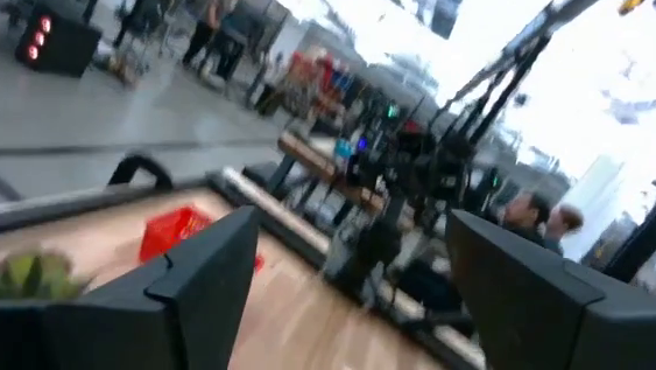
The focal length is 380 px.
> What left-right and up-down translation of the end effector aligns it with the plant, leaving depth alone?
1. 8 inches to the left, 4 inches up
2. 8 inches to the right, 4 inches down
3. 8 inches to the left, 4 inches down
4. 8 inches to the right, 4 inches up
3
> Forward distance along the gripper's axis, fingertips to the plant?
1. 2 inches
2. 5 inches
2
